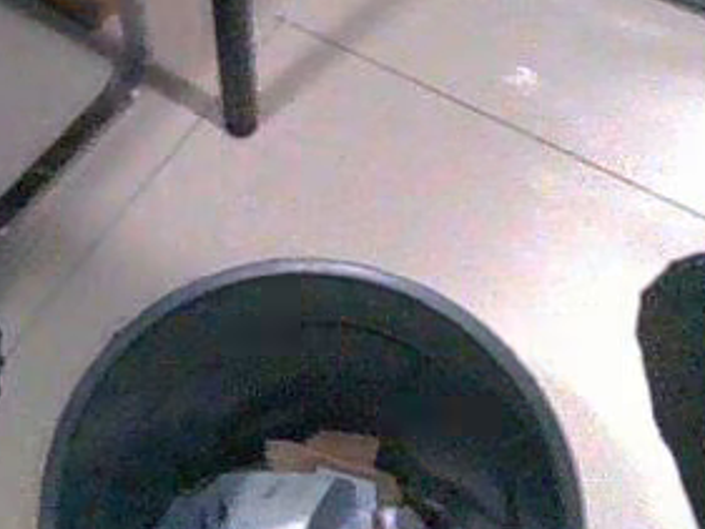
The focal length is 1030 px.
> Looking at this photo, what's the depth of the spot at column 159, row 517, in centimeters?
About 68.3 centimeters.
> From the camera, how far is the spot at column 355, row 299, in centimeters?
About 56.2 centimeters.
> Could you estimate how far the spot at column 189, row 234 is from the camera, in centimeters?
About 85.1 centimeters.
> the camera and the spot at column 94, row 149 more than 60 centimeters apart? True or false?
True.
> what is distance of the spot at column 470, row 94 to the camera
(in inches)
About 37.0 inches.
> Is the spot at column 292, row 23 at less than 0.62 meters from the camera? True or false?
False.
